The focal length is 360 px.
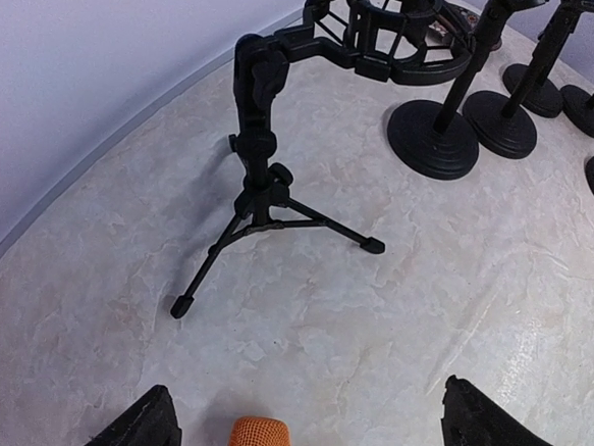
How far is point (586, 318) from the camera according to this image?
0.972 ft

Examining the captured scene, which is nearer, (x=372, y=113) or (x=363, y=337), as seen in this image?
(x=363, y=337)

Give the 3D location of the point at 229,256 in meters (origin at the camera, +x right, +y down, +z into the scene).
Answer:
(-0.060, 0.030, 0.316)

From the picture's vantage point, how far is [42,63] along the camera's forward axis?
26.0cm

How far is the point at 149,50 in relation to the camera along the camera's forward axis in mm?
362

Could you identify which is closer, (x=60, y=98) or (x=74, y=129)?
(x=60, y=98)

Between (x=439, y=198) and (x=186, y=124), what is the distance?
28.9 cm

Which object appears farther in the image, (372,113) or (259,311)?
(372,113)

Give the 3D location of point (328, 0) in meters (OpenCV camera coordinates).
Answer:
(0.017, -0.126, 0.177)

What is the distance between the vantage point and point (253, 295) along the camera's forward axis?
0.987 feet

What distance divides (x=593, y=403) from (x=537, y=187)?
0.264 metres

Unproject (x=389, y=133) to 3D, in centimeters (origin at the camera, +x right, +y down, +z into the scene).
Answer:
(10.3, -10.1, 38.7)

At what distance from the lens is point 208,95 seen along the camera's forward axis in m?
0.410

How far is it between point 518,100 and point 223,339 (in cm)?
42.2

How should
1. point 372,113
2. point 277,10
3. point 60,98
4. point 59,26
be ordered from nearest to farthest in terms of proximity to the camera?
point 59,26 < point 60,98 < point 372,113 < point 277,10

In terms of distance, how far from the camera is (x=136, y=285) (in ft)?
0.979

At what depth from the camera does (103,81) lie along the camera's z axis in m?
0.337

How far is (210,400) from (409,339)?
0.566ft

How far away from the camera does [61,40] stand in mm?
262

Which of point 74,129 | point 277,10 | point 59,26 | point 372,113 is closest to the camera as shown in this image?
point 59,26

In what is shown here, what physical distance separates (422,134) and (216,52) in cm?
29.8

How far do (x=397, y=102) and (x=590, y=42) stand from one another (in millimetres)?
529

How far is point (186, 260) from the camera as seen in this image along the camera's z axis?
31.2cm
